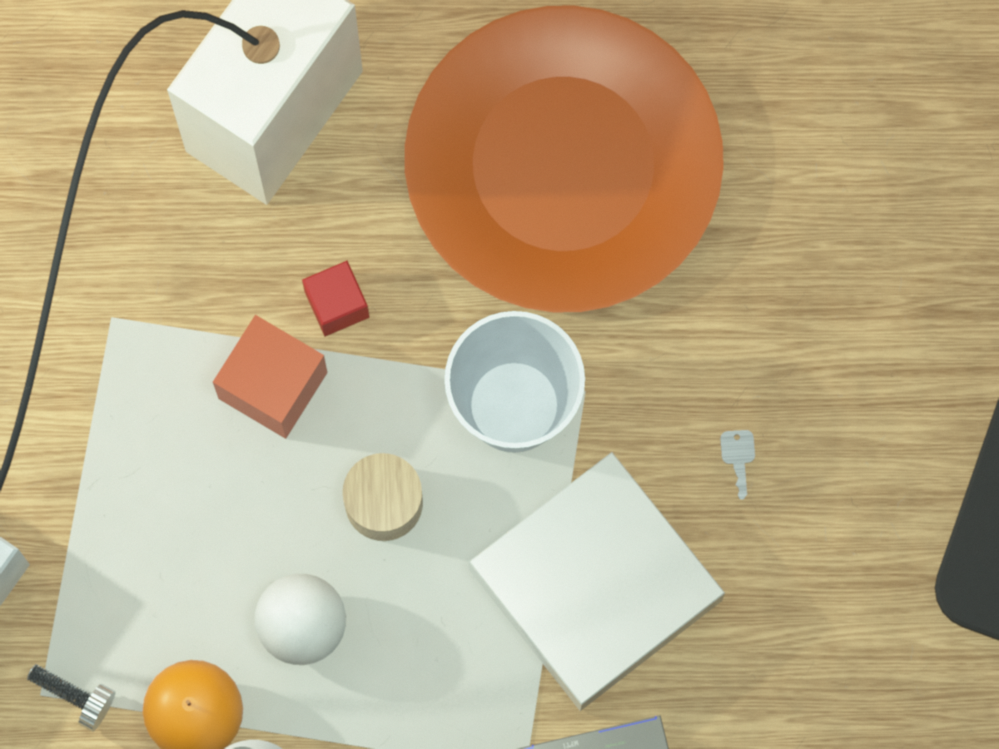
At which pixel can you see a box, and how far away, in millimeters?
(596, 581), 2244 millimeters

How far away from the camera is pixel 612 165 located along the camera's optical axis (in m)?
2.33

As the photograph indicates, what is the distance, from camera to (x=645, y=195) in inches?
91.73

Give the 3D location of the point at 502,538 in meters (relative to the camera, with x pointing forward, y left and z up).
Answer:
(2.250, -0.002, -0.102)

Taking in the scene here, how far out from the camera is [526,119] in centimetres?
234.1

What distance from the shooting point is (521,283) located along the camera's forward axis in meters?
2.31

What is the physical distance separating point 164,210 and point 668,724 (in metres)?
0.46

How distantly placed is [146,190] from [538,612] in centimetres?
37.9

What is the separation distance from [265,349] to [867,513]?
394 millimetres

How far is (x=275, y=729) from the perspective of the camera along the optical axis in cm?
225.7

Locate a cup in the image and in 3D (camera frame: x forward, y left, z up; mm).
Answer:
(514, 380), at (2301, -10, -4)

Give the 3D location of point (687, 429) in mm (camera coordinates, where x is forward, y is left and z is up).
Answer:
(2300, -119, -35)

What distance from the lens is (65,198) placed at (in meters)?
2.33

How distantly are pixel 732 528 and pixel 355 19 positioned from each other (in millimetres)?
398

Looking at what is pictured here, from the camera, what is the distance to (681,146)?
233.0cm

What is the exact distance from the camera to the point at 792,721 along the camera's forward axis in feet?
7.41
